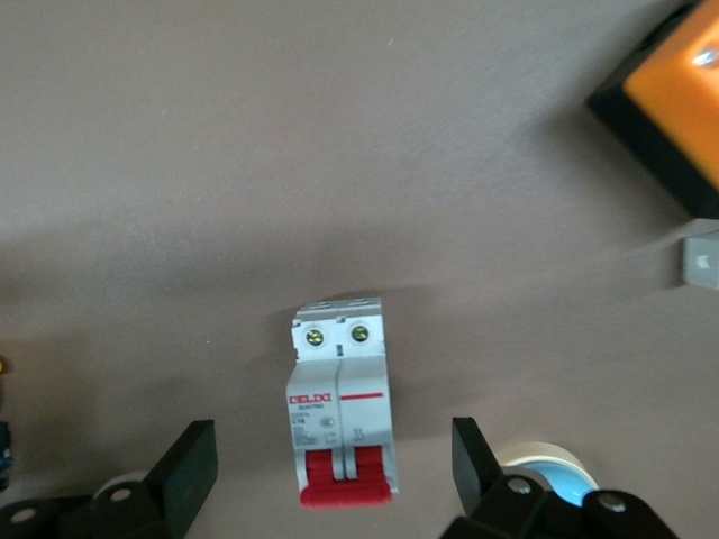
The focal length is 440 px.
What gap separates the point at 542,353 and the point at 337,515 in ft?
0.45

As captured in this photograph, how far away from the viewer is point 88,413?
227 mm

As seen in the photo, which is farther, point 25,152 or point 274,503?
point 274,503

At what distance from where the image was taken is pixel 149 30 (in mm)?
194

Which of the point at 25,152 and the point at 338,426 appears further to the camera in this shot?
the point at 25,152

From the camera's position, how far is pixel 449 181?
20.0 centimetres

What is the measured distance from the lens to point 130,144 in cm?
20.3

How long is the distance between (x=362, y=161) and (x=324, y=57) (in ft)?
0.16

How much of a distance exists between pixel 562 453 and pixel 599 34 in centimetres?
19.7

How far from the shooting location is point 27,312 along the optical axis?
0.718ft

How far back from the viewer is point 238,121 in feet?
0.65

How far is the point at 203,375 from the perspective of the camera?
221mm

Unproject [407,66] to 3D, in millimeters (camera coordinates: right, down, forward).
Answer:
(20, -91, 193)

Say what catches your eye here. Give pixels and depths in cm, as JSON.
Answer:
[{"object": "circuit breaker", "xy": [342, 410], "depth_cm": 15.3}]

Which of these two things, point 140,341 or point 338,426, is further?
point 140,341

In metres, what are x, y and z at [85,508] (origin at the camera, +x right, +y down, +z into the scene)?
(-0.067, 0.058, 0.105)

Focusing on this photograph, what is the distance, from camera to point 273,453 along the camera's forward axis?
0.23 meters

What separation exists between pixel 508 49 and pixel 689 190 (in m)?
0.10
